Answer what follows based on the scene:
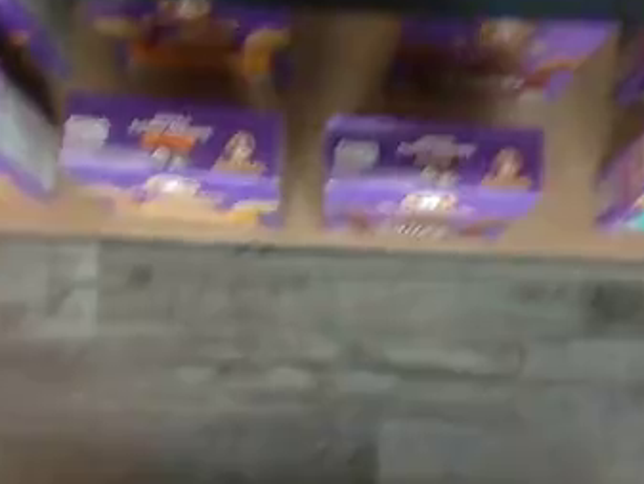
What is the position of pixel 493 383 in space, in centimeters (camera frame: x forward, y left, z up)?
(100.5, -15.2, -12.4)

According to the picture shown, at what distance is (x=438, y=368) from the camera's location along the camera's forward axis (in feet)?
3.30

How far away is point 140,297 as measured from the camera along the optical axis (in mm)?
1007

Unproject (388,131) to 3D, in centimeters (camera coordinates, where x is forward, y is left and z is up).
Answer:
(74.7, -4.3, 7.1)

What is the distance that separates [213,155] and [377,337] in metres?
0.32

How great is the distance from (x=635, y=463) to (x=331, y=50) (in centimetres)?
44.3

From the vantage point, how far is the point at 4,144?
0.77 m

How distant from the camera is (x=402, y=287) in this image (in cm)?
101.4

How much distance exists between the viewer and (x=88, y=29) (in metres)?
0.94

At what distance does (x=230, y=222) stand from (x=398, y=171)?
20.8cm

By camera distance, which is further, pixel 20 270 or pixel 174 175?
pixel 20 270

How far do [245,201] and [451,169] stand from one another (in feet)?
0.50

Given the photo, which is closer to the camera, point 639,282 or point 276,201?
point 276,201

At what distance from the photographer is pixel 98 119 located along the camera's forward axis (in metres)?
0.74

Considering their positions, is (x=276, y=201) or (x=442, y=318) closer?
(x=276, y=201)

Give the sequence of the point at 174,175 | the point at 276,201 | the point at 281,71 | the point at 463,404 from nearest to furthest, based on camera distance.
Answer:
the point at 174,175, the point at 276,201, the point at 281,71, the point at 463,404

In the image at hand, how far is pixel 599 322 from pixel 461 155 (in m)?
0.34

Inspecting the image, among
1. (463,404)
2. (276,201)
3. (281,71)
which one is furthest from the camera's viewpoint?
(463,404)

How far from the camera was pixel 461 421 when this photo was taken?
3.281 ft

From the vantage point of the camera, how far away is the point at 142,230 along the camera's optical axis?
3.101 feet

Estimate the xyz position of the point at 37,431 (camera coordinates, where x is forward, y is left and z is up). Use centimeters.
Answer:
(99.0, 24.5, -16.3)

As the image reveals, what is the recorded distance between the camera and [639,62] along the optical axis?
898mm

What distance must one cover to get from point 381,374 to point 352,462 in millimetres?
81
